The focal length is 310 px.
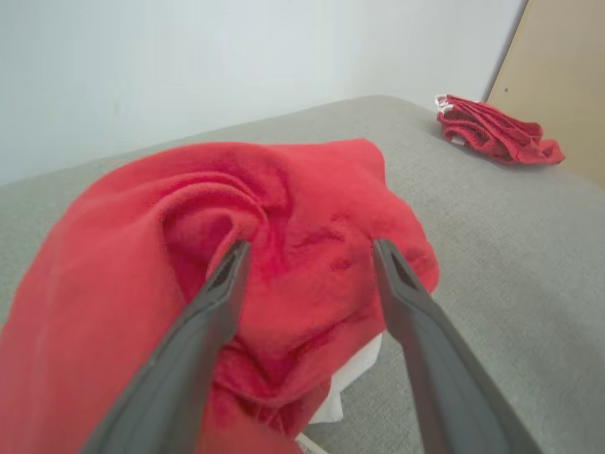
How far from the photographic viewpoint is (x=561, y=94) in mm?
1036

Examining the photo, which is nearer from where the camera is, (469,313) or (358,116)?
(469,313)

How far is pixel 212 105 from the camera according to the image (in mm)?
574

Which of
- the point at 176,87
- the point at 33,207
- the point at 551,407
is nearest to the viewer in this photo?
the point at 551,407

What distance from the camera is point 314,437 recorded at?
6.07 inches

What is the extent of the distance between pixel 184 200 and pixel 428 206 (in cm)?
26.0

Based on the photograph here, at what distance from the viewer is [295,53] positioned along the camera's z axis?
0.622m

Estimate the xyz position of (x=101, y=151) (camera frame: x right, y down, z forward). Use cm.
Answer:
(-32.3, -12.2, 49.6)

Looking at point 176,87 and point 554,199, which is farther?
point 176,87

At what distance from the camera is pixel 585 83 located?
97.2 cm

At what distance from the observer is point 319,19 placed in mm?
613

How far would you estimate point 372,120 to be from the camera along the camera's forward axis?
0.477 metres

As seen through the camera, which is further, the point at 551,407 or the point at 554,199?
the point at 554,199

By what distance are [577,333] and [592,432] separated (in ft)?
0.253

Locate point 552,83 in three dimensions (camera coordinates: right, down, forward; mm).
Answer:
(884, -509, 1045)

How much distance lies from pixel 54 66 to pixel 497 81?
4.552 ft

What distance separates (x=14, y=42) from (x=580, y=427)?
0.669 m

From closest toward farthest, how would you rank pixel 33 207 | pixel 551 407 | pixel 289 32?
pixel 551 407 < pixel 33 207 < pixel 289 32

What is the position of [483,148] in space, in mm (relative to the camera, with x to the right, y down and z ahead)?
(233, -101, 389)

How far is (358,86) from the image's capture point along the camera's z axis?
2.544 feet

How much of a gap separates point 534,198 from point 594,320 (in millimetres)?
160

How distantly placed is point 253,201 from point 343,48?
2.270ft

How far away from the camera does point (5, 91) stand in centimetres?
38.7
